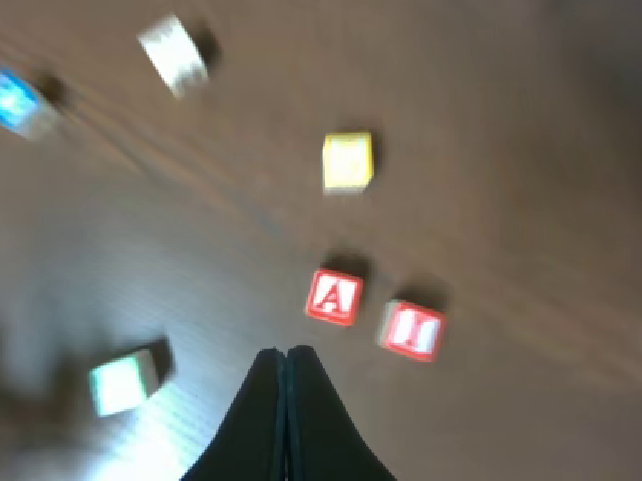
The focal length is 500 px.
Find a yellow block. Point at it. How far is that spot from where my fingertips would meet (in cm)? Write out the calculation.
Where the fingertips would meet: pixel (277, 385), depth ~ 9.5 cm
Yellow block: pixel (350, 169), depth ~ 33.2 cm
Ahead = object depth - fingertip depth = 33.2 - 9.5 = 23.7 cm
Right of the fingertips ~ 4.8 cm
Down from the fingertips ~ -5.7 cm
Total distance = sqrt(ahead**2 + right**2 + down**2) = sqrt(23.7**2 + 4.8**2 + (-5.7)**2) = 24.8 cm
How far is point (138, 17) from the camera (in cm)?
38.6
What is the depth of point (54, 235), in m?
0.367
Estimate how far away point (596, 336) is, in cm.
33.9
